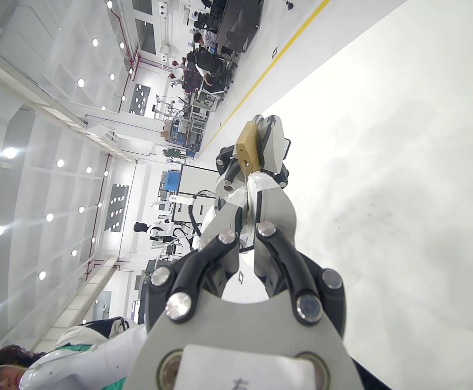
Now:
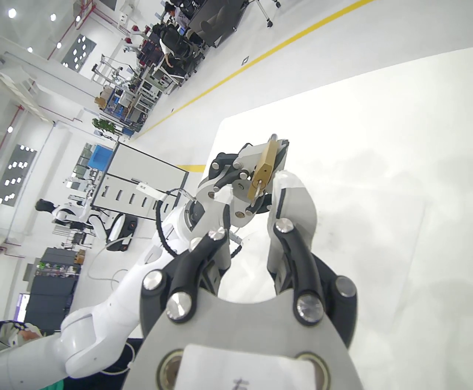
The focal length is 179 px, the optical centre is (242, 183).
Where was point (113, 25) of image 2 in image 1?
[158, 67]
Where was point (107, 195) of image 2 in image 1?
[182, 210]
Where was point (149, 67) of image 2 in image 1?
[193, 93]
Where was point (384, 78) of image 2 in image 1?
[416, 9]
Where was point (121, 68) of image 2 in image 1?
[173, 102]
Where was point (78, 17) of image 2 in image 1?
[130, 70]
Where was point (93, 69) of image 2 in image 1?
[153, 109]
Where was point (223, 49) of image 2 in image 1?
[252, 50]
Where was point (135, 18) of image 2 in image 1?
[173, 54]
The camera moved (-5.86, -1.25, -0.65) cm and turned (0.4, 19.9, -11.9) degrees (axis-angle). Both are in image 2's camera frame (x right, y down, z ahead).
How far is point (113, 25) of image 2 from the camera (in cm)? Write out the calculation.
Same point in image 1: (158, 67)
Lens distortion: too large to triangulate
Depth ≈ 492.0 cm
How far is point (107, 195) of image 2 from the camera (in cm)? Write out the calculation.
Same point in image 1: (182, 210)
Lens distortion: too large to triangulate
Depth ≈ 184.5 cm
